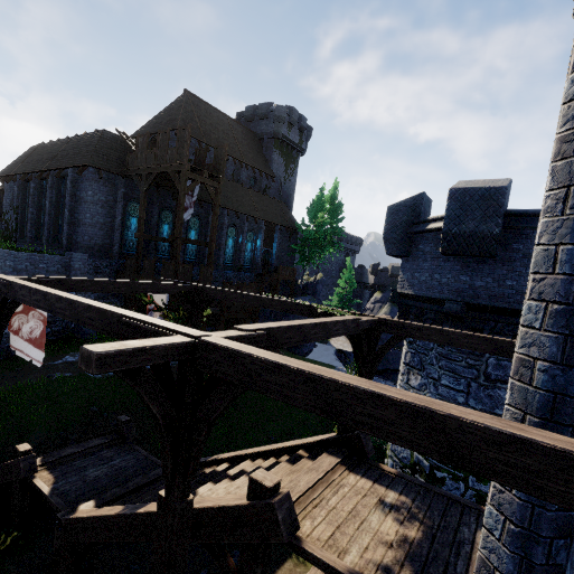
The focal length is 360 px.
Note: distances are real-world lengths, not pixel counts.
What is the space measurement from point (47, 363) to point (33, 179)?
17573mm

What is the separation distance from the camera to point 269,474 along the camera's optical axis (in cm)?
495

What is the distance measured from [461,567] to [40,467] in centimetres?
1028

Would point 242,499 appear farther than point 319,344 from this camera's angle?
No

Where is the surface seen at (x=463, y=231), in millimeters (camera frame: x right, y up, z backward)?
(4747, 1501, -10096)

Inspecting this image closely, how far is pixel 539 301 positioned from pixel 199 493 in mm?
6678

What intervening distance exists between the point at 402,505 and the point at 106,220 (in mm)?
25090

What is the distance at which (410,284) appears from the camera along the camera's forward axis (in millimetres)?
12875

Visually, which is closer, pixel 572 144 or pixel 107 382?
pixel 572 144

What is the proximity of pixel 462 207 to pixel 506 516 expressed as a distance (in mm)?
8511

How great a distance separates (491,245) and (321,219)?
1350 inches

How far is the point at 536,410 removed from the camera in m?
3.14

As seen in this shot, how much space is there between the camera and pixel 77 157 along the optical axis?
953 inches

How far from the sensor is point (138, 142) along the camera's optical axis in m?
23.5

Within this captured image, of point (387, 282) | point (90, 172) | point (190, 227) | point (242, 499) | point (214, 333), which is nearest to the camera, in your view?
point (214, 333)

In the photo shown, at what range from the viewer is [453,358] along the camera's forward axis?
36.5 ft

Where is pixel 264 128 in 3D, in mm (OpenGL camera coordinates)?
(-2929, 19574, -44938)

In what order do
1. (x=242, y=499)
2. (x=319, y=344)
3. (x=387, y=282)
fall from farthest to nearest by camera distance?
1. (x=387, y=282)
2. (x=319, y=344)
3. (x=242, y=499)

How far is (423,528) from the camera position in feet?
17.4

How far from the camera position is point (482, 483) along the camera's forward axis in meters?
10.5

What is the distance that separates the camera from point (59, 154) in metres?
26.3

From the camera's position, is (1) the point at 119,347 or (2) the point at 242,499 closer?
(1) the point at 119,347

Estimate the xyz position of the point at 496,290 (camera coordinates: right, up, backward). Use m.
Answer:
(5.63, -0.11, -10.09)
